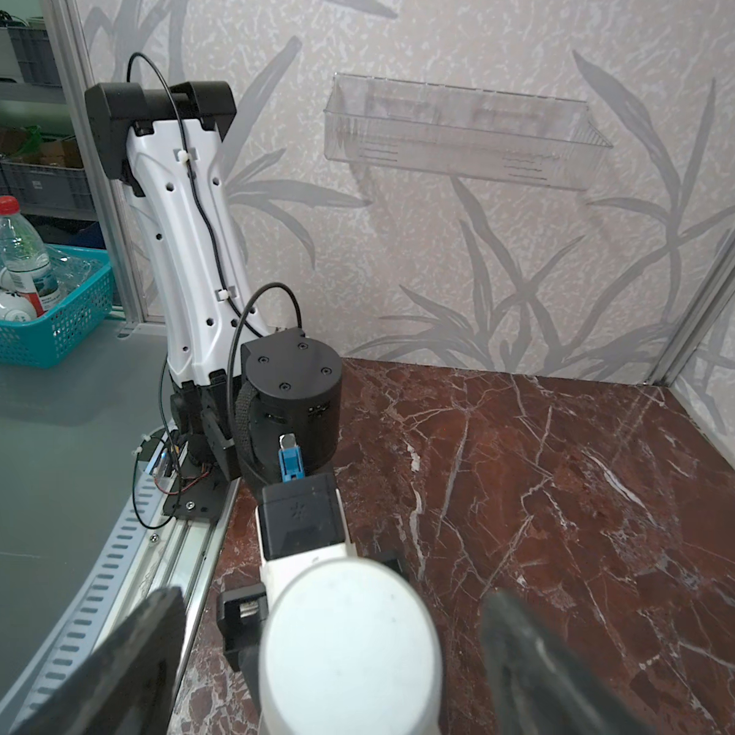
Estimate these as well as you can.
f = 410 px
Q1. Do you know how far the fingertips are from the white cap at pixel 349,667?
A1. 1.2 cm.

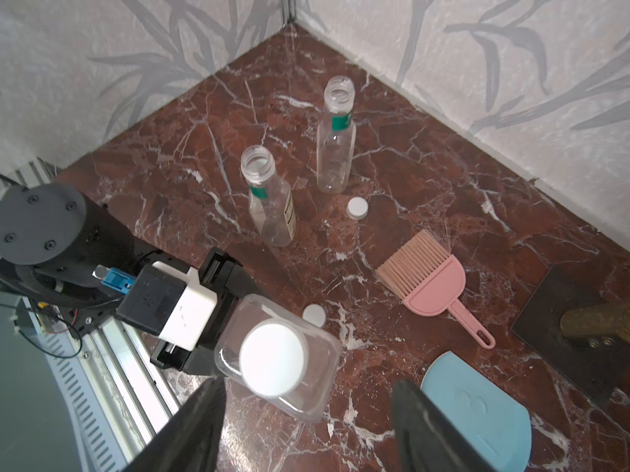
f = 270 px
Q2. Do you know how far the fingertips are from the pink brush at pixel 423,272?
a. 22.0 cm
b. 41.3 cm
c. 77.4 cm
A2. b

